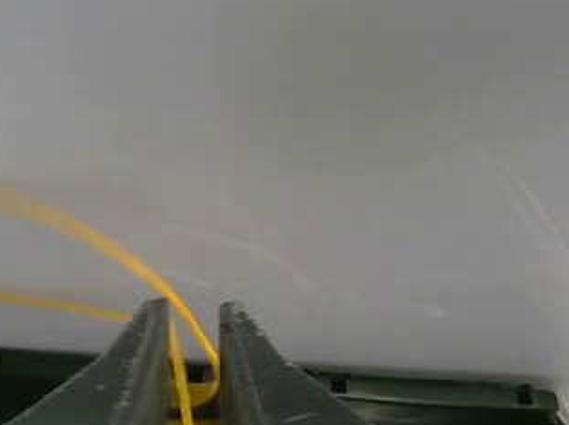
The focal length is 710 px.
Compute the norm of the vector from the grey wall located at (x=337, y=17) to the point at (x=377, y=138).
Options: 3.8 centimetres | 1.9 centimetres | 7.6 centimetres
3.8 centimetres
Compute the norm of the vector from the point at (x=11, y=255) to the point at (x=442, y=220).
Options: 6.3 centimetres | 12.2 centimetres
12.2 centimetres
Compute the norm of the vector from the point at (x=349, y=77) to the point at (x=335, y=160).
Options: 1.8 centimetres | 3.0 centimetres
3.0 centimetres
